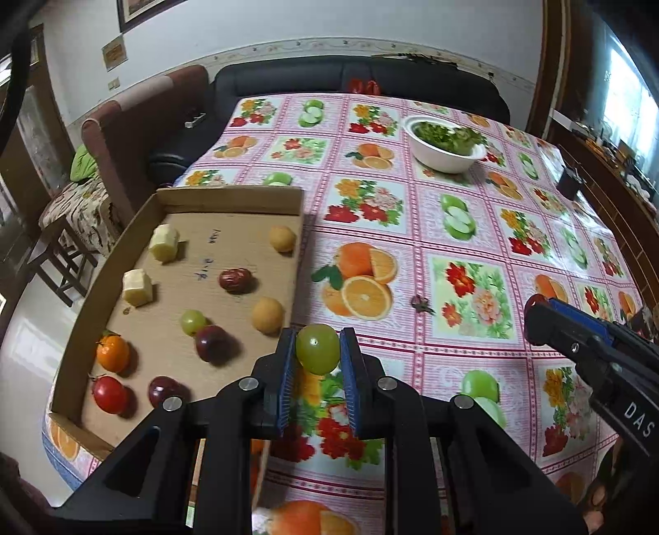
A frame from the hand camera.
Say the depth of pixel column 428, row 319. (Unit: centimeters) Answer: 20.8 centimeters
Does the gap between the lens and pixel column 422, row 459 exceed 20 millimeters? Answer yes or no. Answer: yes
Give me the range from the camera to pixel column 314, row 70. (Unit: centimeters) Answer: 110.1 centimeters
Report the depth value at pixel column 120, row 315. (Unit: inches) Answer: 8.0 inches
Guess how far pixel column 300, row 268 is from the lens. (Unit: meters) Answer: 0.247 meters
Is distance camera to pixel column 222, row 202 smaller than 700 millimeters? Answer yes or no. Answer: yes
